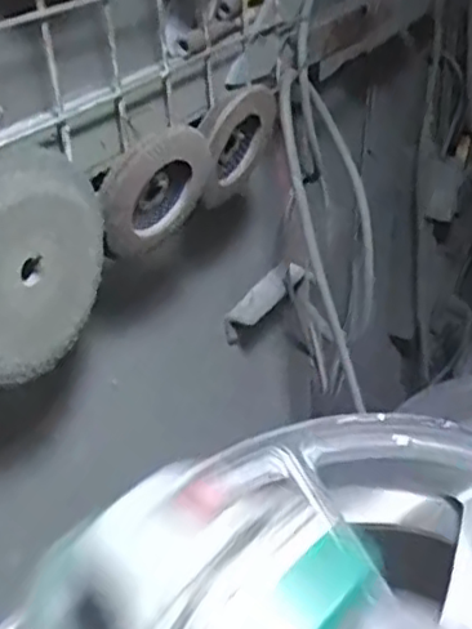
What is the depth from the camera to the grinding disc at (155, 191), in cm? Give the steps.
Edge pixels: (105, 244), (207, 142)
True size parallel to the image plane: about 9.4 cm
Size in pixels = sqrt((207 - 105)^2 + (244 - 142)^2) = 144 px
Focal length: about 780 px
Distance from the camera = focal length * true size / size in pixels = 780 * 9.4 / 144 = 50.9 cm
